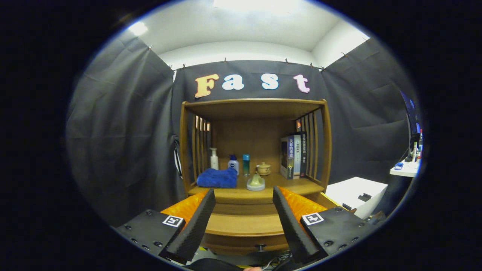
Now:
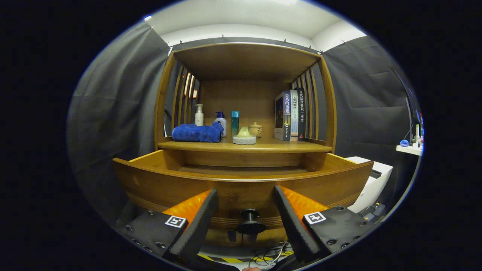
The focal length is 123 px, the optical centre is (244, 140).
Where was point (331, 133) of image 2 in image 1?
[325, 178]
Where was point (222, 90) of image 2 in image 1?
[232, 131]
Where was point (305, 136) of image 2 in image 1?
[306, 173]
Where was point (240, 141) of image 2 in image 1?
[252, 188]
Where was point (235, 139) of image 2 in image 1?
[248, 187]
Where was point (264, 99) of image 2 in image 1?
[271, 137]
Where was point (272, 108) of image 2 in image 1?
[278, 147]
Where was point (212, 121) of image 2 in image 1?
[226, 162]
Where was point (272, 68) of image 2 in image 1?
[277, 113]
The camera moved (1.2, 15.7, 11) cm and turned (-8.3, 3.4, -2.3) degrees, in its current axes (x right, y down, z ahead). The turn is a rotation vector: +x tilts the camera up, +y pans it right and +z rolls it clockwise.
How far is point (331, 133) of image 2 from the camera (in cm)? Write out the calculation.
In image 1: (325, 178)
Lens distortion: too large to triangulate
Depth by eye ≈ 33.3 cm
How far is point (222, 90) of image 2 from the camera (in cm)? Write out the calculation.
In image 1: (232, 131)
Lens distortion: too large to triangulate
Depth by eye ≈ 67.2 cm
